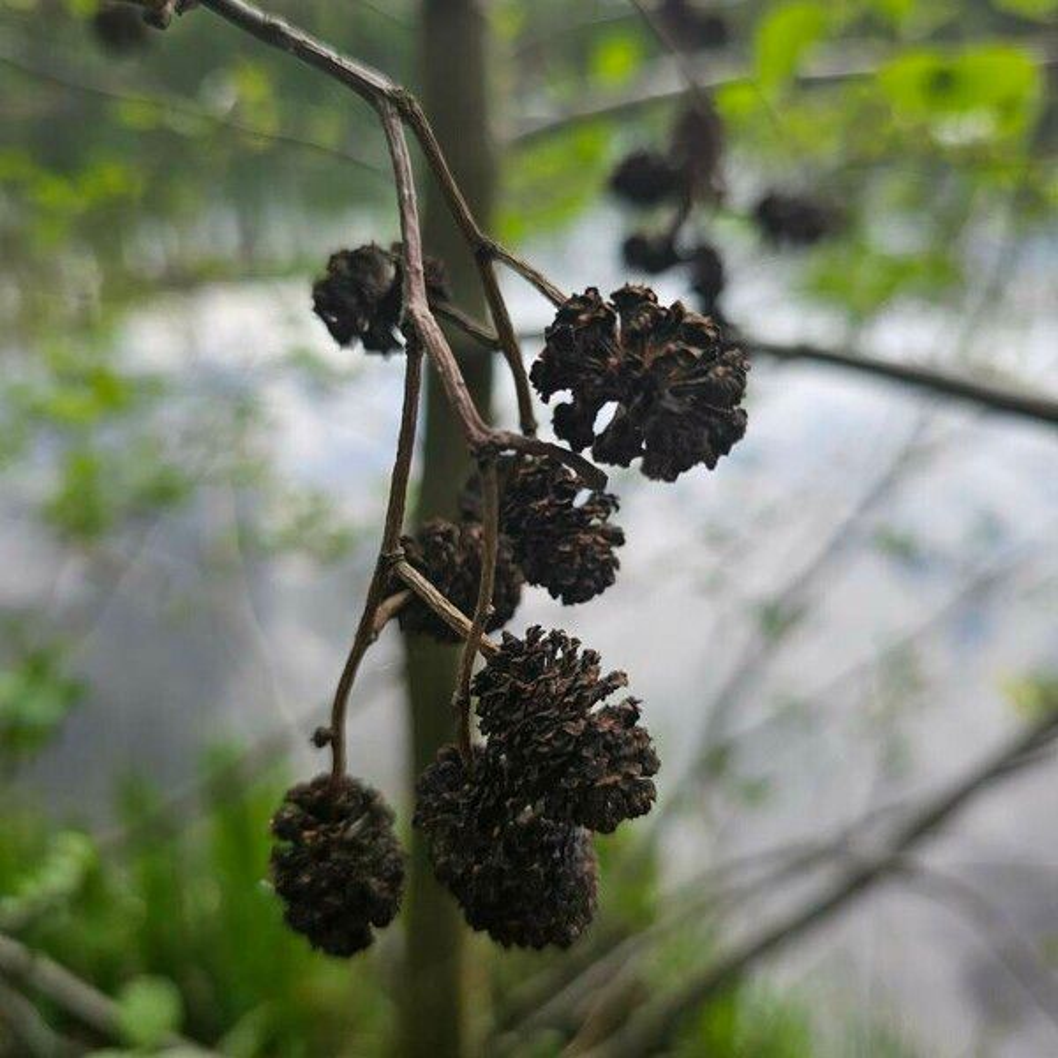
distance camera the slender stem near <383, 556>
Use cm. 14.7
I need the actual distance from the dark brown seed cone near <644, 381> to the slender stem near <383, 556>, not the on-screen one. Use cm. 2.8
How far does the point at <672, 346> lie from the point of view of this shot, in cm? 15.1
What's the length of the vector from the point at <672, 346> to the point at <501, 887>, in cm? 5.2
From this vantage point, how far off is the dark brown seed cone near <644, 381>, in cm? 15.0
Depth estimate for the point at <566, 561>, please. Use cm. 16.3
